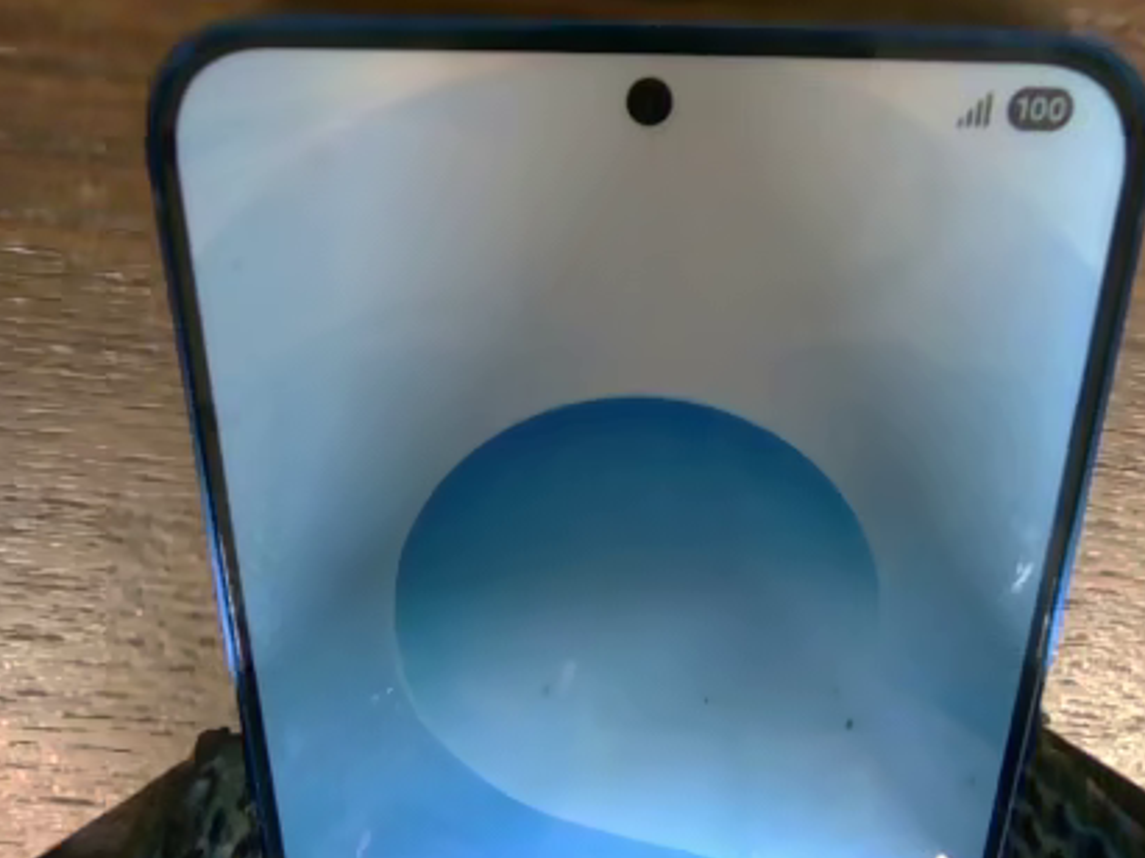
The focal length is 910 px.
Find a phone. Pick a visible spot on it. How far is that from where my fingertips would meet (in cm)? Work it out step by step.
Where the fingertips would meet: at (633, 782), depth ~ 9.5 cm
Phone: at (650, 296), depth ~ 6.6 cm
Forward = object depth - fingertip depth = 6.6 - 9.5 = -2.9 cm
Right of the fingertips ~ 0.2 cm
Down from the fingertips ~ -4.6 cm
Straight-line distance = sqrt(forward**2 + right**2 + down**2) = sqrt((-2.9)**2 + 0.2**2 + (-4.6)**2) = 5.4 cm
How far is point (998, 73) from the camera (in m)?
0.06
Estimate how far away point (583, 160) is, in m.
0.06
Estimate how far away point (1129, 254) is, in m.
0.07
